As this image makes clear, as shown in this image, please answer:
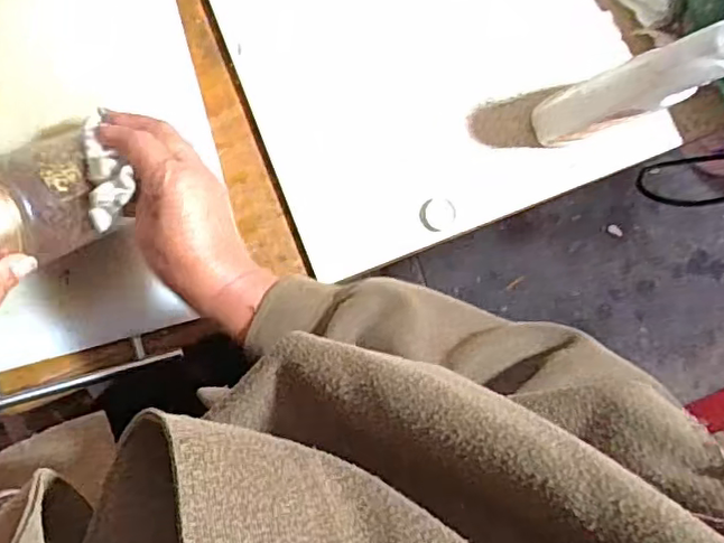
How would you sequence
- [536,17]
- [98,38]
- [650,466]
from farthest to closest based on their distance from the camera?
[536,17], [98,38], [650,466]

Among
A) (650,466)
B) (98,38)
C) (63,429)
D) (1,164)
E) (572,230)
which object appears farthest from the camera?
(572,230)

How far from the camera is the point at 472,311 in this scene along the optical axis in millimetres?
447

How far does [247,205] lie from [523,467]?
0.424 m

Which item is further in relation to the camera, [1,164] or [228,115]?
[228,115]

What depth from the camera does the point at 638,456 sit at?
281mm

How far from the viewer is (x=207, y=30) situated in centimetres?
59.9

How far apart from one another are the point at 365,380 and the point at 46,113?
0.442m

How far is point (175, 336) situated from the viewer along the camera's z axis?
58.8 cm

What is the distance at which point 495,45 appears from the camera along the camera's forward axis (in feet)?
2.119

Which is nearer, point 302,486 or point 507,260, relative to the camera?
point 302,486

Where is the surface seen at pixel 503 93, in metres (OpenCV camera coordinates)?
(0.125, -0.160, 0.639)

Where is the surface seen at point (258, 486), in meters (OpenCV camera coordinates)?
(-0.036, 0.074, 0.231)

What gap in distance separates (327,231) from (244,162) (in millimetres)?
98

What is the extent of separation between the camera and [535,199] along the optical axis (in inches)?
25.84

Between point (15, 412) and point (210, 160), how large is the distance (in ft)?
0.907

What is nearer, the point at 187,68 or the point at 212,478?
the point at 212,478

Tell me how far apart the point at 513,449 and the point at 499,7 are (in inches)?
20.37

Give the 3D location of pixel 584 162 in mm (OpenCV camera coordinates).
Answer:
(202, -100, 661)

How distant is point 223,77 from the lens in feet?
1.978

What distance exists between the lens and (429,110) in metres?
0.637

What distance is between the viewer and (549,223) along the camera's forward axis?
4.870 ft

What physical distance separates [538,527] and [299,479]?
0.265ft
